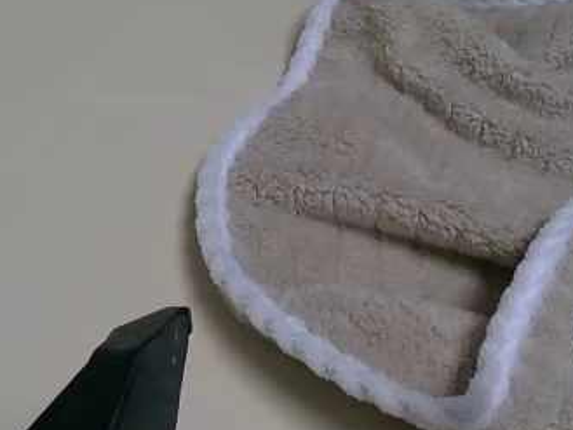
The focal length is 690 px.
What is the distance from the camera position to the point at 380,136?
26.6 cm

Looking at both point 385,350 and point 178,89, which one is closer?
point 385,350

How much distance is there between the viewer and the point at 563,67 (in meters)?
0.334

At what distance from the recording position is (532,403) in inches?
6.64

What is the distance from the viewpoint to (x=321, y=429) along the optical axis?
7.33 inches

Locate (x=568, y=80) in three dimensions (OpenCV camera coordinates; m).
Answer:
(0.130, -0.062, 0.314)

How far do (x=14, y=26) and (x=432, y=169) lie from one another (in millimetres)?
183

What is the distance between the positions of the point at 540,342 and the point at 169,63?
0.191 meters

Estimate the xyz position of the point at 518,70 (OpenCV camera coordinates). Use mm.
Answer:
(100, -62, 296)

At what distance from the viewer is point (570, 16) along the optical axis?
1.142 feet

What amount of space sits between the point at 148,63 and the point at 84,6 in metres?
0.050

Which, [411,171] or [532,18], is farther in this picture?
[532,18]

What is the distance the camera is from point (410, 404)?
6.48 inches

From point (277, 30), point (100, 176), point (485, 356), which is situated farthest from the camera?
point (277, 30)

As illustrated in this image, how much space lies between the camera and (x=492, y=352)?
16.7 cm

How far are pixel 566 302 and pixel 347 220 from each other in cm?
7.7

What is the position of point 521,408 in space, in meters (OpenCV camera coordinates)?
(0.059, 0.048, 0.166)

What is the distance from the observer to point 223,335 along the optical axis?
0.669 feet

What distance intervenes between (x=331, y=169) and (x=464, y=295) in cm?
6.4

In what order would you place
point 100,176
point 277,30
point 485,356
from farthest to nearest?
1. point 277,30
2. point 100,176
3. point 485,356

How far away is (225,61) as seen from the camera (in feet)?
0.990

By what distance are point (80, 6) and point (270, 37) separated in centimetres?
8.5
